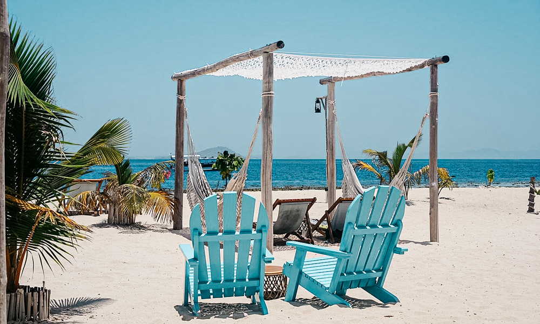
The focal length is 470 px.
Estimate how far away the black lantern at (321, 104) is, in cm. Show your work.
Endpoints: (320, 97), (320, 112)
Physical span ≈ 27.1 cm
Span in the image = 112 - 97 = 15 px
Distance from the camera = focal length * physical span / span in the image = 470 * 27.1 / 15 = 849.1 cm
